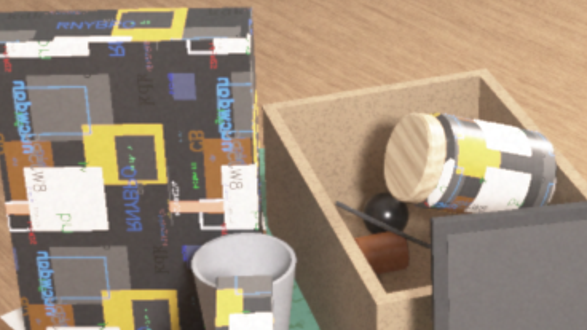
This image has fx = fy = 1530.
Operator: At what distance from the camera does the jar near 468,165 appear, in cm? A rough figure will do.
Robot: approximately 114 centimetres
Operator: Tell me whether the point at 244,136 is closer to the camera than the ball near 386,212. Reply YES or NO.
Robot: YES
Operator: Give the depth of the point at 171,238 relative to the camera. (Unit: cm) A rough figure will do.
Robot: approximately 116 centimetres
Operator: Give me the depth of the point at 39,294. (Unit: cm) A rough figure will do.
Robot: approximately 119 centimetres
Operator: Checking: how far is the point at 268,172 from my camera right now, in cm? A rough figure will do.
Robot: approximately 130 centimetres
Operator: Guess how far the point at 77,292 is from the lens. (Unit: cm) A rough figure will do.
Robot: approximately 119 centimetres
